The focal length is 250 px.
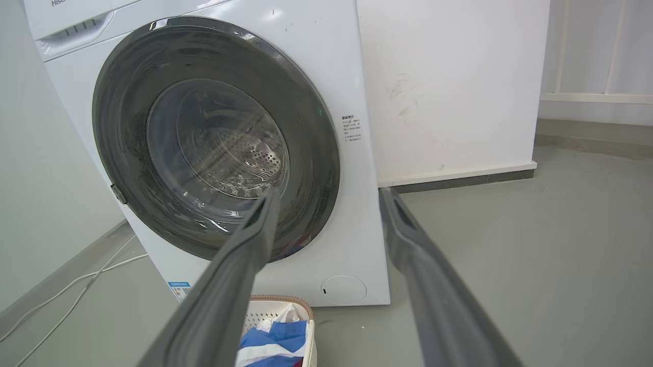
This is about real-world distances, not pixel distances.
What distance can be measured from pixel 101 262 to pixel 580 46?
2.438 m

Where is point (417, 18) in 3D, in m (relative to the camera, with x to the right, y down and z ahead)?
(0.324, -0.562, 0.857)

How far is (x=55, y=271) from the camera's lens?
1001 mm

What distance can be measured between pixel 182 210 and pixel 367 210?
16.14 inches

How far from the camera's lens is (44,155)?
3.283 feet

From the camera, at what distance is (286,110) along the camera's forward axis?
41.4cm

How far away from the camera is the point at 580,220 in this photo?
0.784m

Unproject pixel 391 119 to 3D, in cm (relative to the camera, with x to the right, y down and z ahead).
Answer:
(27.5, -25.0, 102.4)

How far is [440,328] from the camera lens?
6.1 cm

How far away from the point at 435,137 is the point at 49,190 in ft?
5.341

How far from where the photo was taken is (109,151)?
493 millimetres

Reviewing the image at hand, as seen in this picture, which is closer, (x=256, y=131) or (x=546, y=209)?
(x=256, y=131)

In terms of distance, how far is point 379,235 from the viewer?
53.9 cm

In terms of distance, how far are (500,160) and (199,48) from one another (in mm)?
1144

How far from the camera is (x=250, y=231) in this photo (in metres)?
0.087

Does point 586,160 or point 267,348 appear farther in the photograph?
point 586,160

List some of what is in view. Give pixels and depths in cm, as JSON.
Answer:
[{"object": "white laundry basket", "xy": [265, 308], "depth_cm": 59.5}, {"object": "white washing machine", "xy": [357, 214], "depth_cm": 52.2}, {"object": "white wall", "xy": [449, 86], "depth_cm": 94.2}]

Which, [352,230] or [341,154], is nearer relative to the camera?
[341,154]
